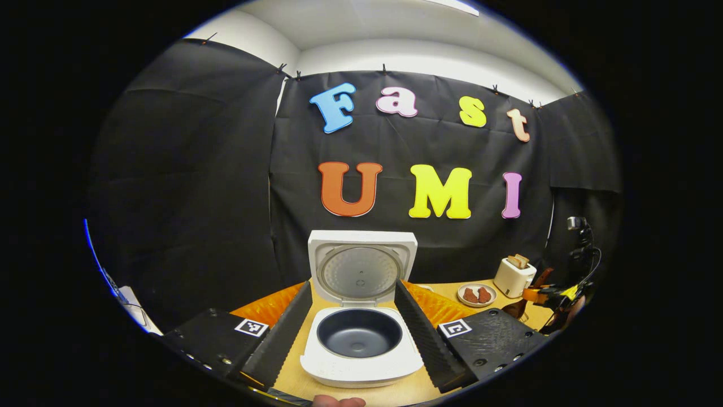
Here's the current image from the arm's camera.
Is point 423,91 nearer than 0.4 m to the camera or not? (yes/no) no
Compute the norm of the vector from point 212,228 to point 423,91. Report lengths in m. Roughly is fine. 1.28 m
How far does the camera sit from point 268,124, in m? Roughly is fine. 0.77 m
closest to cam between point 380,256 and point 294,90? point 380,256
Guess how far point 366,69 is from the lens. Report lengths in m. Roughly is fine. 0.80 m
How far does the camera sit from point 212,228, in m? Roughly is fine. 0.55 m
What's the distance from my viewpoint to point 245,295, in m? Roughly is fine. 0.66 m
